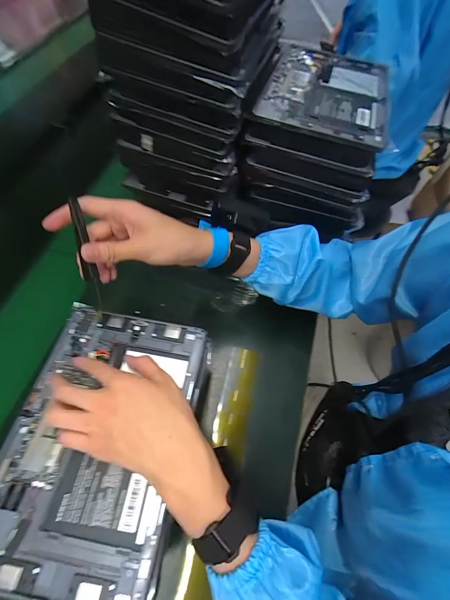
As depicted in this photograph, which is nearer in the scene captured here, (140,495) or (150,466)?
(150,466)

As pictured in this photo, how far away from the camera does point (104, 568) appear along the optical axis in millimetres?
235

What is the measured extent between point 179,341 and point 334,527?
33.7cm

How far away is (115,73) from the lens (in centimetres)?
32.5

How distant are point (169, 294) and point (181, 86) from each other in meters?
0.29

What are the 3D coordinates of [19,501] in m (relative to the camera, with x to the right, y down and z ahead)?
(-0.187, 0.183, 0.255)

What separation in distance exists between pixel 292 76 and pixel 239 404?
48.9 centimetres

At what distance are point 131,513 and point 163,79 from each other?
444mm

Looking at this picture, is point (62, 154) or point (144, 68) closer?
point (144, 68)

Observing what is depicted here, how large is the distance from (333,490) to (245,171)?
0.48 metres

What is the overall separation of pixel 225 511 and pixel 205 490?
21mm

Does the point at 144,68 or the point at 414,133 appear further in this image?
the point at 414,133

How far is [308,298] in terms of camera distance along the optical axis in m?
0.40

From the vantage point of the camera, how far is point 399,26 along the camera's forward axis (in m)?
0.47

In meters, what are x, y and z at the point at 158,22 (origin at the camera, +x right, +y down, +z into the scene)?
(-0.064, -0.266, 0.269)

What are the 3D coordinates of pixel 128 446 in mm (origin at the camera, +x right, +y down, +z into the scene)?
(-81, 123, 234)

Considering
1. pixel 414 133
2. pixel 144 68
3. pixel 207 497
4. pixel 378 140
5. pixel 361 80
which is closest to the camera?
pixel 207 497

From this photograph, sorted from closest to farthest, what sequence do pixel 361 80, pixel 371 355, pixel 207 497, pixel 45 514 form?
pixel 207 497 < pixel 45 514 < pixel 361 80 < pixel 371 355

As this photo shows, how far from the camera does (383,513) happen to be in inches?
9.99

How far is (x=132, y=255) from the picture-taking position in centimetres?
28.8

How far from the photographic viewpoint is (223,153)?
0.35m

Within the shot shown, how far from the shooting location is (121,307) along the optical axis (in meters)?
0.47

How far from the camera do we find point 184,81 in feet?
1.01
